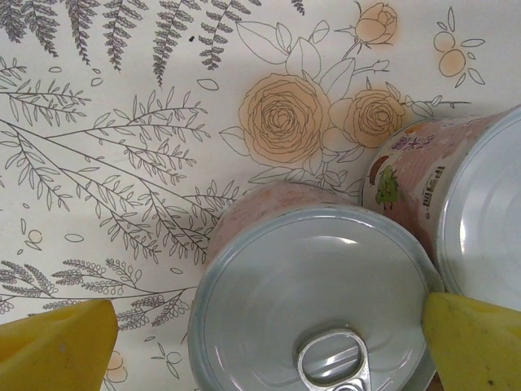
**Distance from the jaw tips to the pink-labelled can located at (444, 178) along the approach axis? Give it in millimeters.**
15 mm forward.

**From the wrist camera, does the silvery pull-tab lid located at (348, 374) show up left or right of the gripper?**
Right, judging by the image.

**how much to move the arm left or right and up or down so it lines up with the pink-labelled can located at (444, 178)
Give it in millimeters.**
Correction is 50 mm to the right and 37 mm up.

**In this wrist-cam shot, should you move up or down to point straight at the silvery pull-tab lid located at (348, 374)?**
Down in the wrist-cam view.

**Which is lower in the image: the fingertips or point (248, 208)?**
The fingertips are lower in the image.

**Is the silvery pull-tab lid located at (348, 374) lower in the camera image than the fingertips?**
Yes.

